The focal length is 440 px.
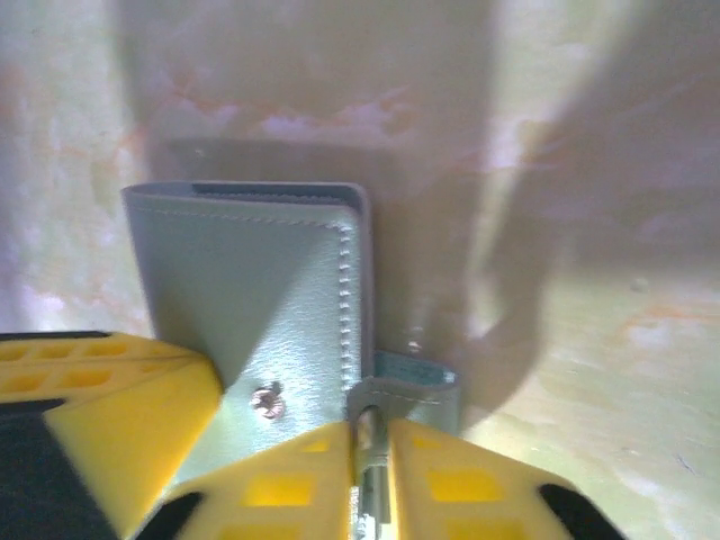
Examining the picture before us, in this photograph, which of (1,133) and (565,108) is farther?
(1,133)

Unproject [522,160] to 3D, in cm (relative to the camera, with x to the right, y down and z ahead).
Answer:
(3.1, -2.1, 8.4)

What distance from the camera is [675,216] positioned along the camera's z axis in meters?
0.074

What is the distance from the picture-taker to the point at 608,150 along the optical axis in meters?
0.077

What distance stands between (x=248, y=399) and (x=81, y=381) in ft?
0.131

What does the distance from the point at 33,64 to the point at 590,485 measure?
21.3 cm

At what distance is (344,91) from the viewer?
0.098m

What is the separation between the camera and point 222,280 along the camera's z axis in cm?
10.8

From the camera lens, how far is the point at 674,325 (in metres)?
0.079

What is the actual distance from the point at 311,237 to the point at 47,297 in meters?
0.167

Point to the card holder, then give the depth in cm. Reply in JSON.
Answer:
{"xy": [248, 270], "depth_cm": 10.3}

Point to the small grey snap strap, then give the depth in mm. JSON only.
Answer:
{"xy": [411, 388], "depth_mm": 96}

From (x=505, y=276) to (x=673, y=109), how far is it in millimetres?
40

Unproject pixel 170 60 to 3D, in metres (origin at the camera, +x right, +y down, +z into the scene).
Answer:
(-0.054, -0.059, 0.121)

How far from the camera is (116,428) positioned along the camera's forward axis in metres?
0.095

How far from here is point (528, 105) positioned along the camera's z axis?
0.081m

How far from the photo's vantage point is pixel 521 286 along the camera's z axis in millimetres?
90

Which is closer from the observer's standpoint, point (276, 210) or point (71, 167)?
point (276, 210)

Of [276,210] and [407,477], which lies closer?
[407,477]
